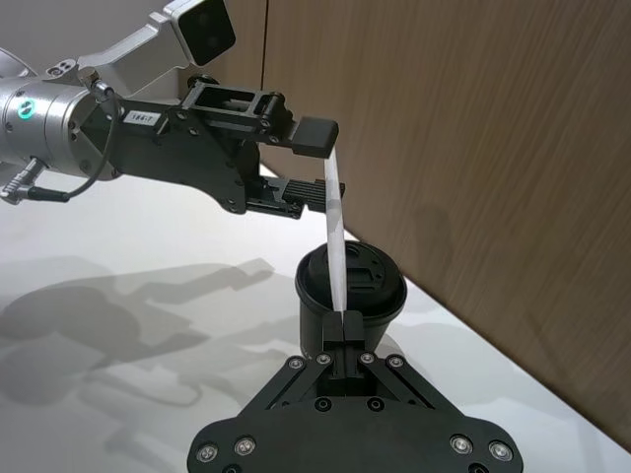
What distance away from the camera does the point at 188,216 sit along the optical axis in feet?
1.675

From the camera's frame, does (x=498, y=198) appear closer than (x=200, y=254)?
Yes

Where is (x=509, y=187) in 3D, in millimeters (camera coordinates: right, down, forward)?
(171, -44, 344)

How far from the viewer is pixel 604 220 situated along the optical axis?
29.1 centimetres

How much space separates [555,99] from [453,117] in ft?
0.302

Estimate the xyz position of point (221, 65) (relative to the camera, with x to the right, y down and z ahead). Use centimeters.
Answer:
(-17.9, -31.8, 71.6)

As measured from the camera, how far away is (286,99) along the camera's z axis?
57.8 centimetres

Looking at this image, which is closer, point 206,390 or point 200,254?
point 206,390

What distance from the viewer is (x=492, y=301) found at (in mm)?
391

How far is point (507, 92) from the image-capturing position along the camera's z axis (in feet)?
1.057

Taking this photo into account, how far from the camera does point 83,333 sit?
344 millimetres

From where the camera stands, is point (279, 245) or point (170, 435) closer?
point (170, 435)

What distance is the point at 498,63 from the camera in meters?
0.322

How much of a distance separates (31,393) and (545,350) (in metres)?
0.439

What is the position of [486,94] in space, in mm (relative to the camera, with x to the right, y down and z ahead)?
(148, -125, 337)

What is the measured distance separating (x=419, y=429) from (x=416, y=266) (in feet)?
1.209

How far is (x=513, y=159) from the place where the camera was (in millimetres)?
334

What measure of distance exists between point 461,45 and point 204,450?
36.7cm

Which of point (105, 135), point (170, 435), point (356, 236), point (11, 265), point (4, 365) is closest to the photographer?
point (105, 135)

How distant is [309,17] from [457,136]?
0.263 m

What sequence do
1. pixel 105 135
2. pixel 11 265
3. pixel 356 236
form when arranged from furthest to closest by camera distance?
pixel 356 236, pixel 11 265, pixel 105 135

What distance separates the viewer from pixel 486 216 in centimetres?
37.0

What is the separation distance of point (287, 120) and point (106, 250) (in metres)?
0.331
